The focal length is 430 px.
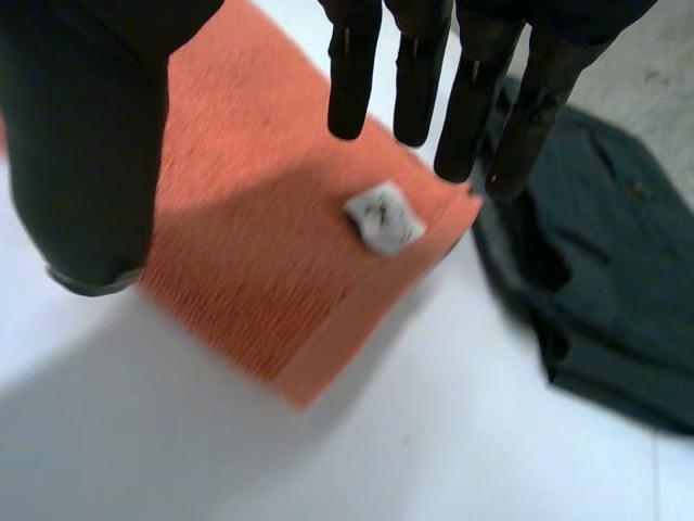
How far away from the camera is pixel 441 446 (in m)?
0.165

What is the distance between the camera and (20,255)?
0.427ft

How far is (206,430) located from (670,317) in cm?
24.4

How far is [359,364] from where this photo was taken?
6.67 inches

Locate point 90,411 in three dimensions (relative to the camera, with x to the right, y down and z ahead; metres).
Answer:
(-0.069, 0.042, 0.115)

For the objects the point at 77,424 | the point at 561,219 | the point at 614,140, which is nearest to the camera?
the point at 77,424

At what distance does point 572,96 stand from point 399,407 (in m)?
0.569

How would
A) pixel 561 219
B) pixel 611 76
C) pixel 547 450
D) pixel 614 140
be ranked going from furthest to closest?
1. pixel 611 76
2. pixel 614 140
3. pixel 561 219
4. pixel 547 450

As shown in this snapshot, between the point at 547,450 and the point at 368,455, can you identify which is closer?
the point at 368,455

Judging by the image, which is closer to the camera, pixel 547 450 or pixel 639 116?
pixel 547 450

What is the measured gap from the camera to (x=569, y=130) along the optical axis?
12.30 inches

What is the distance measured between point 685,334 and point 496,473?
0.477 feet

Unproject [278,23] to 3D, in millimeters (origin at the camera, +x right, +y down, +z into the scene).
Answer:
(-49, -177, 322)

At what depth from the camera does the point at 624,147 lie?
0.347m

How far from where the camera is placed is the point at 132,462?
11.3 centimetres

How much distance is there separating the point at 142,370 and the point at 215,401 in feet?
0.078

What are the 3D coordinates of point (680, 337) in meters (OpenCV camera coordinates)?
(0.181, 0.043, 0.228)

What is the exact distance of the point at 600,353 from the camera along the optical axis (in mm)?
210

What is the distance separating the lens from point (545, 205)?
9.24 inches

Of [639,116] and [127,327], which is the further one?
[639,116]

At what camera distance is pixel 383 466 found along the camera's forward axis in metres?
0.148

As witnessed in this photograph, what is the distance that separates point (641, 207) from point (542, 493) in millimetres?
211

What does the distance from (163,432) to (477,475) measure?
0.118m
